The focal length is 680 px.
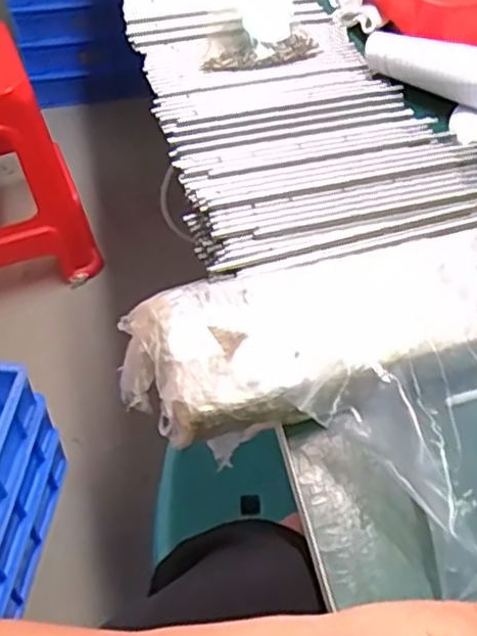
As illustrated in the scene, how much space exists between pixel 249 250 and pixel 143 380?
0.459 ft

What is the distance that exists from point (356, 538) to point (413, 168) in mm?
336

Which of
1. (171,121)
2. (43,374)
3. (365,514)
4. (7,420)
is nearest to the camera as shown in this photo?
(365,514)

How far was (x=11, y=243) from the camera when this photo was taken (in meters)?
1.387

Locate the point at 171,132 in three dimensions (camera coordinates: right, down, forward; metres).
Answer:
(-0.069, -0.190, 0.687)

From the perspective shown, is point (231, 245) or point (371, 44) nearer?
point (231, 245)

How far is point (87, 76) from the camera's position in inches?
73.86

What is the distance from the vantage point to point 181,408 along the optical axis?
45.0 cm

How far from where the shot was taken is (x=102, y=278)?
1.525 meters

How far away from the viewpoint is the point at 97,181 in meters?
1.730

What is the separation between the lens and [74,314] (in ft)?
5.019

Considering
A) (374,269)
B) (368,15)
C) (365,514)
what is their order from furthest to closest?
1. (368,15)
2. (374,269)
3. (365,514)

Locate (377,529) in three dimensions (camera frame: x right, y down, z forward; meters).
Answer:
(0.087, 0.131, 0.442)

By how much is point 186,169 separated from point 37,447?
63.8 centimetres

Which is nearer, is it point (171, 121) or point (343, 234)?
point (343, 234)

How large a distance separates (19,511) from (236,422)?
0.702 m

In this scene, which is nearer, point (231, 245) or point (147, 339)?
point (147, 339)

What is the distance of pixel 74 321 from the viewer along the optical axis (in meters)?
1.535

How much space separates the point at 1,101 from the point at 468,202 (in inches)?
36.36

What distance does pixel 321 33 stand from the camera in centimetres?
83.7

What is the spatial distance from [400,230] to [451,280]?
6.9 centimetres

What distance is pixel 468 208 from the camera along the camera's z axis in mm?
574

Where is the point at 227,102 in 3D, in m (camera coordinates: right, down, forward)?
(-0.012, -0.235, 0.728)
